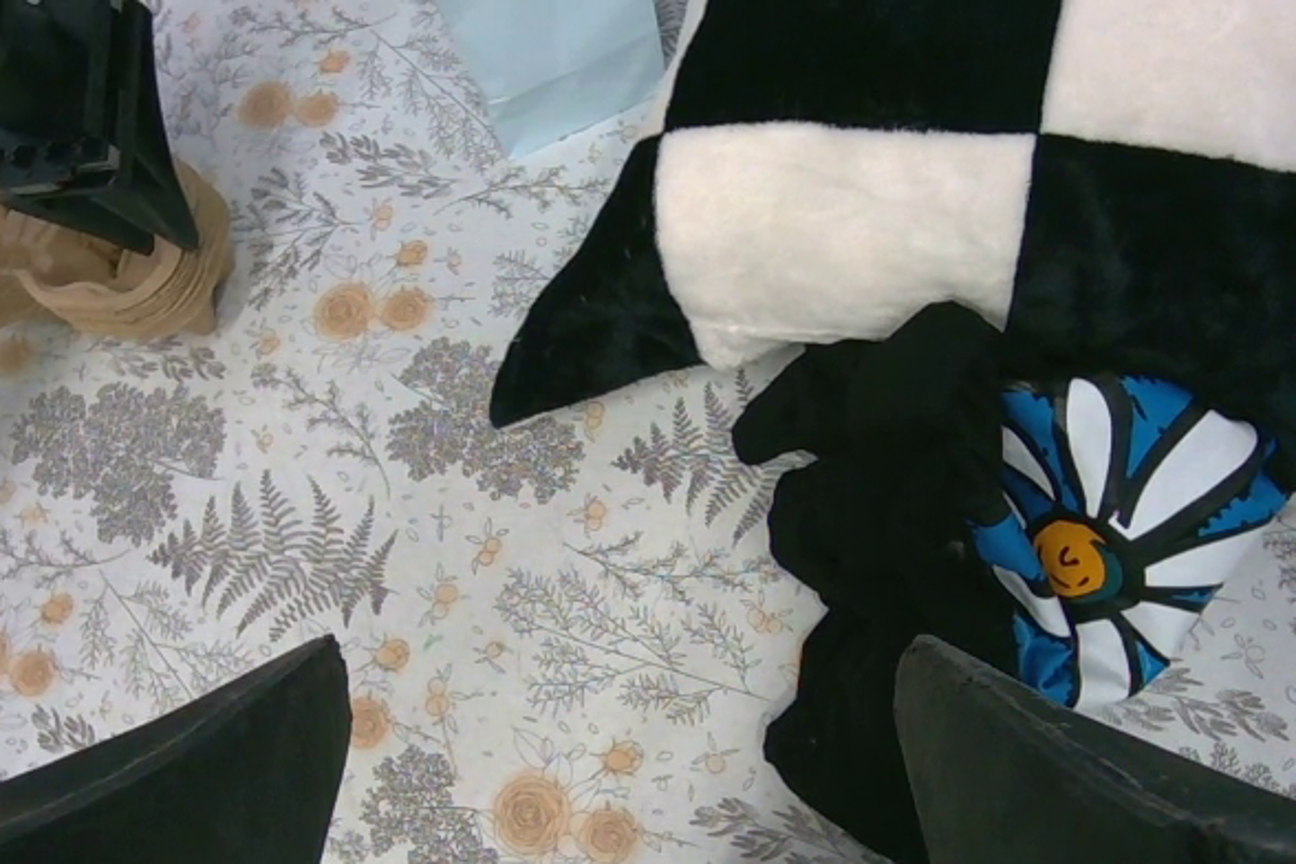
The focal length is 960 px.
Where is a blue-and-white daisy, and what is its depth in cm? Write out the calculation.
Pixel: (1096, 516)
Opposite edges: (1010, 629), (1186, 389)
Apparent span = sqrt((1186 - 1010)**2 + (629 - 389)**2) = 298 px
True span ~ 12.7 cm
Distance = focal length * true span / apparent span = 960 * 12.7 / 298 = 40.9 cm
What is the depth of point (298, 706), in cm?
12.6
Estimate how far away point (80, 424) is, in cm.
60.5
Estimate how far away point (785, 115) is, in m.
0.38
